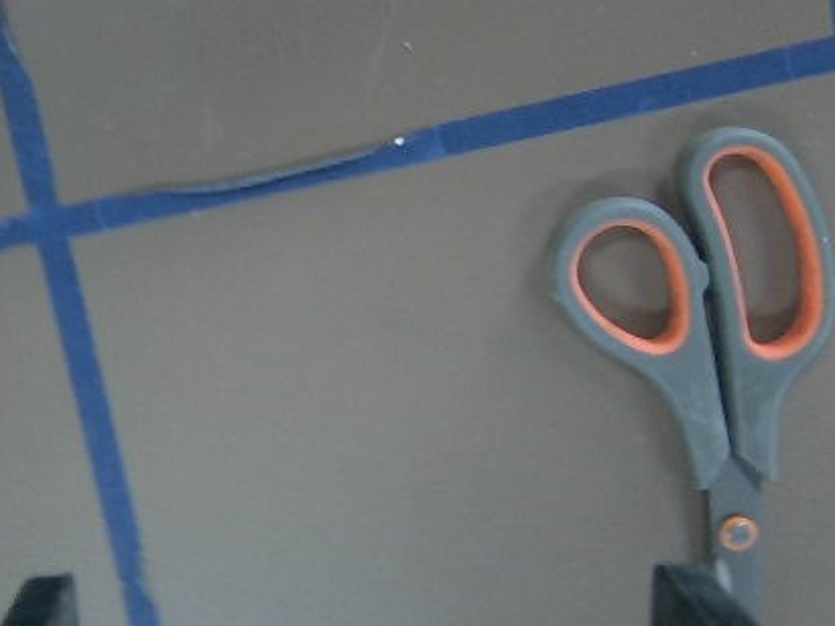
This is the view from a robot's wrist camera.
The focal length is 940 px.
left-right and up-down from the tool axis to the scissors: right by 5 inches, up by 0 inches
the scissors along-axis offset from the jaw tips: 5 inches
